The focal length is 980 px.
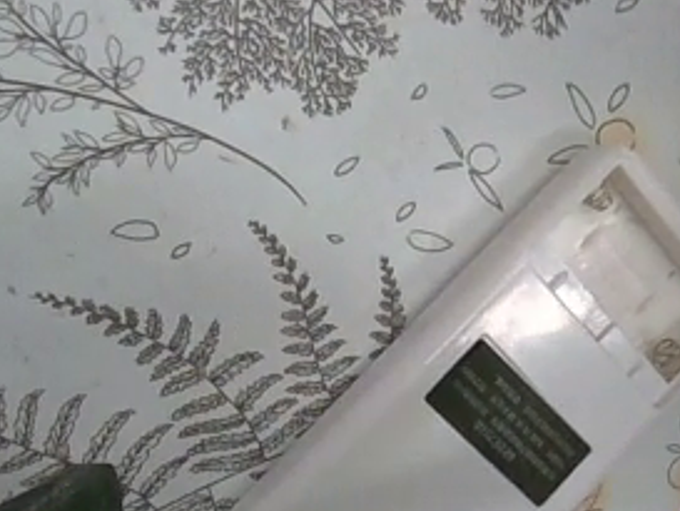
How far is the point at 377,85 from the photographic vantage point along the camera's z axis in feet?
0.663

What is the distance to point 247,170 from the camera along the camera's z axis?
0.198 meters

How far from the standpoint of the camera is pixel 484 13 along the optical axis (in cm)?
20.6

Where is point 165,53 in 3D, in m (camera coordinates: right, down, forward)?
(-0.032, -0.037, 0.192)

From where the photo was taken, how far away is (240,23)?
0.640ft

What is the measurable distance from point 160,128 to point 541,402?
0.093 m

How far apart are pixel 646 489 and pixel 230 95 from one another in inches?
5.19

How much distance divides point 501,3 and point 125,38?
0.076 meters

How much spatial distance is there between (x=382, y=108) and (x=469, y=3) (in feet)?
0.092

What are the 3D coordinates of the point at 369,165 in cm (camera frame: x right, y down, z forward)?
(0.6, -1.8, 20.3)

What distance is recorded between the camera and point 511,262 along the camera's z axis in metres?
0.197

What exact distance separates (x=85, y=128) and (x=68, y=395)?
0.051 metres

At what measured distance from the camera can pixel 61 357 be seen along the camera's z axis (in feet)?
0.633

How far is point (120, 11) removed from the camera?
190mm

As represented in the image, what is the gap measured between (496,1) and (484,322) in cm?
6.7

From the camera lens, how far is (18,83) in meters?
0.187

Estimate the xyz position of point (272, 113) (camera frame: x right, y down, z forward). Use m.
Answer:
(-0.013, -0.027, 0.198)

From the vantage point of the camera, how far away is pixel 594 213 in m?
0.202
